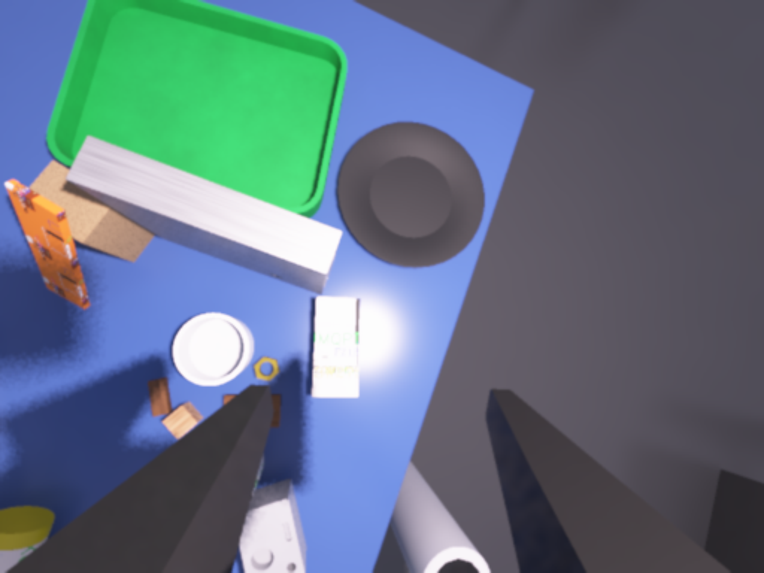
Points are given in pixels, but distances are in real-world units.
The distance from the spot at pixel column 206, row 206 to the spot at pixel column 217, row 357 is 0.228 metres.
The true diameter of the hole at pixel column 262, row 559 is 0.023 metres.
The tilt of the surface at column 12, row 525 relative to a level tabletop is 90 degrees.
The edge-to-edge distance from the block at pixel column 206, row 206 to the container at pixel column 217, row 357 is 0.061 metres.
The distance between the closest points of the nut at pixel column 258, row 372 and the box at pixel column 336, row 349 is 0.041 metres.
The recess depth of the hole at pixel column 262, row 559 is 0.013 metres.
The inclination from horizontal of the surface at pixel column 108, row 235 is 90 degrees.
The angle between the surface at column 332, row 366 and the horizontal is 0 degrees.
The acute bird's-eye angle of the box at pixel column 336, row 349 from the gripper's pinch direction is 90 degrees.
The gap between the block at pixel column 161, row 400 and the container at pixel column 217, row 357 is 0.028 metres.
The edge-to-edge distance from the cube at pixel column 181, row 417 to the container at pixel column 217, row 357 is 0.031 metres.
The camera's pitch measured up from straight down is 12 degrees.
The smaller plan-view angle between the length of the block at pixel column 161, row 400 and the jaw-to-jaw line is 77 degrees.
